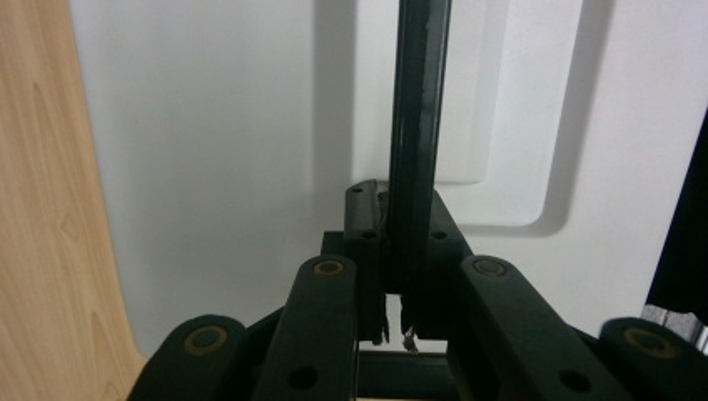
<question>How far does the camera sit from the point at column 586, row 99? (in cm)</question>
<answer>approx. 16.5 centimeters</answer>
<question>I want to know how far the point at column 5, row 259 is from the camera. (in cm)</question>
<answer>approx. 27.9 centimeters</answer>
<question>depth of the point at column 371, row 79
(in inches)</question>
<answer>approx. 6.4 inches</answer>
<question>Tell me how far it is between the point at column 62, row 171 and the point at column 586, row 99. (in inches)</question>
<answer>approx. 13.0 inches</answer>
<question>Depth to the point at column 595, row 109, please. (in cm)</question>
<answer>approx. 16.6 centimeters</answer>
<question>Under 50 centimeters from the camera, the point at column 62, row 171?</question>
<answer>yes</answer>
